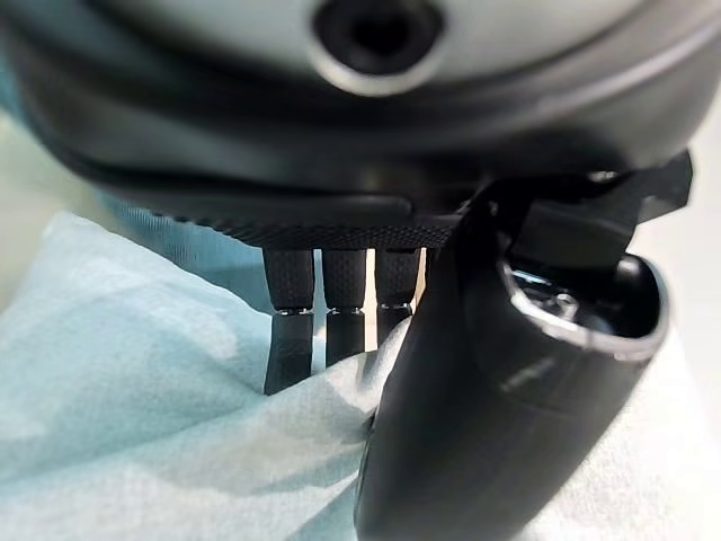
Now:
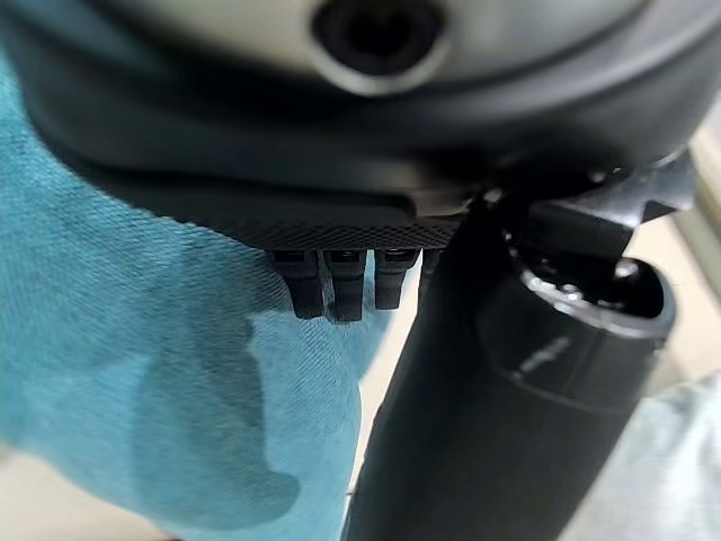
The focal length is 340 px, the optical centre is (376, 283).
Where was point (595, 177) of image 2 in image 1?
on the gripper
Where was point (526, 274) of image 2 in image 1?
moved
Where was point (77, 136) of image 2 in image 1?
on the gripper
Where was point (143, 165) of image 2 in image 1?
on the gripper
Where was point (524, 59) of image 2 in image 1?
on the gripper
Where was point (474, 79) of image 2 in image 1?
on the gripper
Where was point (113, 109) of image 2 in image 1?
on the gripper
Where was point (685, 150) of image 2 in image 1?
on the gripper
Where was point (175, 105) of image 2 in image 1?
on the gripper
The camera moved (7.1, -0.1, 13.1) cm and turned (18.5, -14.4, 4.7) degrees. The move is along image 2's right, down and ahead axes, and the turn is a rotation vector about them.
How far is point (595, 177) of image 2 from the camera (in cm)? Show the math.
In image 1: it moves with the camera, so can't triangulate
Depth ≈ 6.2 cm
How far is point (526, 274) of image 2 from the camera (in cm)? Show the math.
In image 1: it moved, so can't triangulate
Depth ≈ 5.7 cm
